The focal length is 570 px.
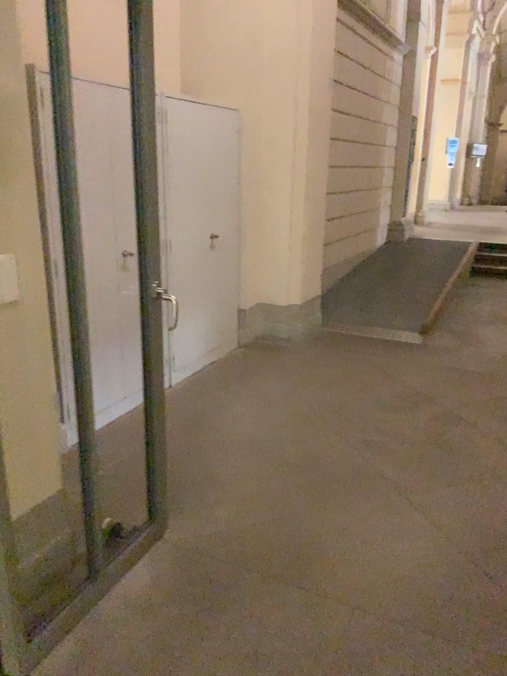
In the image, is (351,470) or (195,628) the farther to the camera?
(351,470)

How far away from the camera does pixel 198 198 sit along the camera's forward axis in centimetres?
390

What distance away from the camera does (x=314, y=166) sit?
4.64 meters

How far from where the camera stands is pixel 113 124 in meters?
1.80

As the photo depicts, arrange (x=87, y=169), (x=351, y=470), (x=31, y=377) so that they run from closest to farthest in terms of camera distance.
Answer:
(x=87, y=169) → (x=31, y=377) → (x=351, y=470)

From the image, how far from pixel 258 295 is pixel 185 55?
6.48 ft

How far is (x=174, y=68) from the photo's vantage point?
434cm

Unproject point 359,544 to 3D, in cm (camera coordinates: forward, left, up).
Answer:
(233, -43, -86)

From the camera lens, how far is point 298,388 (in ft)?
12.9

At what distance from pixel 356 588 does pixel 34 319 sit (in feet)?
4.88

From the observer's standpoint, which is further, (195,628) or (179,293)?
(179,293)

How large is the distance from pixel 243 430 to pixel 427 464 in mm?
1040

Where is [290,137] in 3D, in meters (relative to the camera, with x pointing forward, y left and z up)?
(4.50, -0.29, 1.58)

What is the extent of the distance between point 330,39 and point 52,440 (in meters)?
3.94

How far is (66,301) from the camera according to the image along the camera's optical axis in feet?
5.59

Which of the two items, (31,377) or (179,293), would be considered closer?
(31,377)

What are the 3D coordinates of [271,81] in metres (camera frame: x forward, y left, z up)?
(4.43, -0.14, 1.99)

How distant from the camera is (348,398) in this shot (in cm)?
379

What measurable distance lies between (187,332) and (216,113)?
157 centimetres

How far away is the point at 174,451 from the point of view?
9.94 feet

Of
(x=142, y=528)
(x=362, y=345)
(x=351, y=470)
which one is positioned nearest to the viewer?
(x=142, y=528)

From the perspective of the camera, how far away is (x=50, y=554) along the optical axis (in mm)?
2031

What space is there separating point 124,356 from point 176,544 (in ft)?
2.74
